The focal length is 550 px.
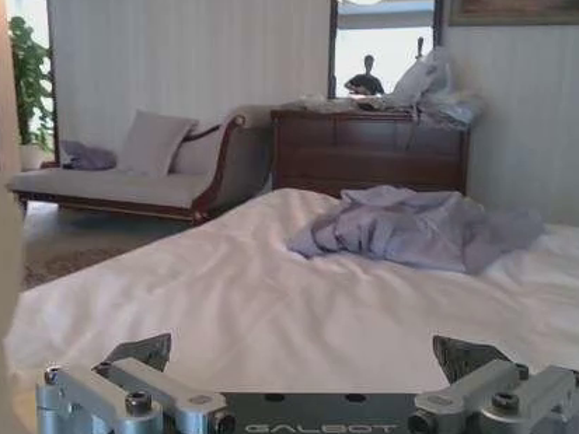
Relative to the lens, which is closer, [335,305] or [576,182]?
[335,305]

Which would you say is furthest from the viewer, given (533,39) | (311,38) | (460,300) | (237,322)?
(311,38)

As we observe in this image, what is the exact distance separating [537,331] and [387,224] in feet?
1.355

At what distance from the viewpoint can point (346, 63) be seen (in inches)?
139.53

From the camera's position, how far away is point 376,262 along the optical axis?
1126mm

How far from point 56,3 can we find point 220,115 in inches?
66.08

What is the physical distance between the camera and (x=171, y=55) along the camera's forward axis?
13.170 feet

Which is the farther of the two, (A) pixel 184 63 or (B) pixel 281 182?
(A) pixel 184 63

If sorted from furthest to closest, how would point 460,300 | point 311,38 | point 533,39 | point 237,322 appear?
1. point 311,38
2. point 533,39
3. point 460,300
4. point 237,322

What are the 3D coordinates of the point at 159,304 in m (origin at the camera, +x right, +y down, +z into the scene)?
(-0.204, 0.137, 0.855)

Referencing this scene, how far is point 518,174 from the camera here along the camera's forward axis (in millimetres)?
3341

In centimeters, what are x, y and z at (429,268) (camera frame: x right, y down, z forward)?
(27.8, 10.2, 109.7)

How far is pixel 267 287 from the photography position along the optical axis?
0.936m

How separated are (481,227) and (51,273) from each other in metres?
2.366

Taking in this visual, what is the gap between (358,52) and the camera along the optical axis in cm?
350.8

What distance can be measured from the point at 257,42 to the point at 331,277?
306.9 cm

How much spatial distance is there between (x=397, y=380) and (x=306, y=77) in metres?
3.234

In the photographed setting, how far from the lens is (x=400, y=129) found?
306.9cm

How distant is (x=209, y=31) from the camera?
12.704 ft

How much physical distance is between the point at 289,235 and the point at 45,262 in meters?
2.257

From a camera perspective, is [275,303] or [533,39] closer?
[275,303]

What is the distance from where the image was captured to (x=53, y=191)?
12.128 ft

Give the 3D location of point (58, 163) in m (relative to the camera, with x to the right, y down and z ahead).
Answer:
(-1.921, -0.449, 4.518)
